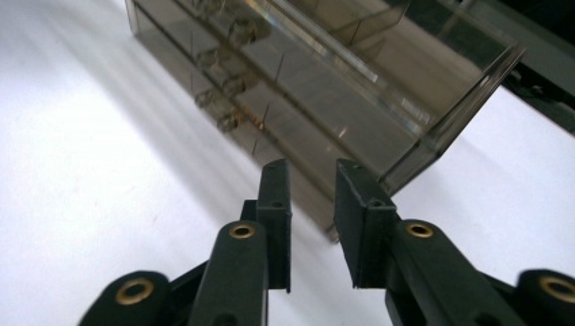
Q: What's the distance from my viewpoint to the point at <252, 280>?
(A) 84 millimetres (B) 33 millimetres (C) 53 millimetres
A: (C) 53 millimetres
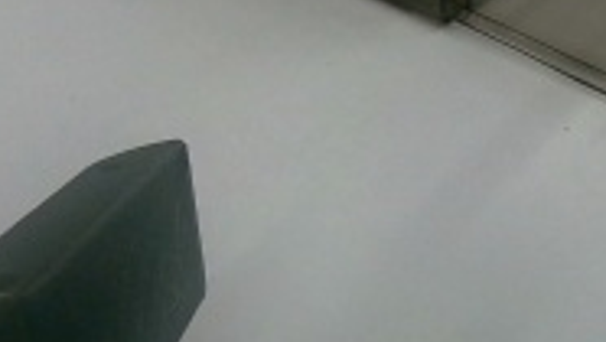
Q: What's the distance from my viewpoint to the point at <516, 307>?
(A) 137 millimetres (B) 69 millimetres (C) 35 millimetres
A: (A) 137 millimetres
